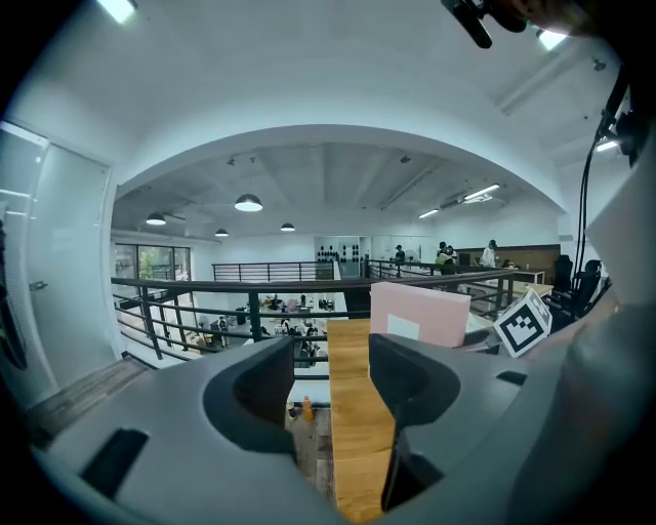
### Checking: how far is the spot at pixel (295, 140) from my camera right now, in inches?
42.8 in.

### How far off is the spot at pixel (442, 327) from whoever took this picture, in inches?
9.6 in.

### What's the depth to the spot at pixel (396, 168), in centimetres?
360.3 cm.

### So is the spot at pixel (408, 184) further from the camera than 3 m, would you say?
Yep.

